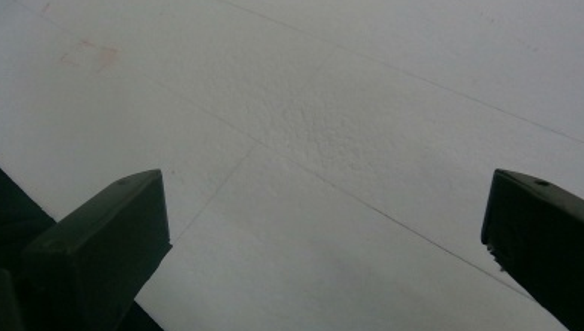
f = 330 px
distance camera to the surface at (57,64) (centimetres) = 26.0
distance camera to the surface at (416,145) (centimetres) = 18.8
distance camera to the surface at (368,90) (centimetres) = 20.9
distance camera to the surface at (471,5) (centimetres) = 23.0
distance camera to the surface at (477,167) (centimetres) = 17.7
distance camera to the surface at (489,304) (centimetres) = 14.8
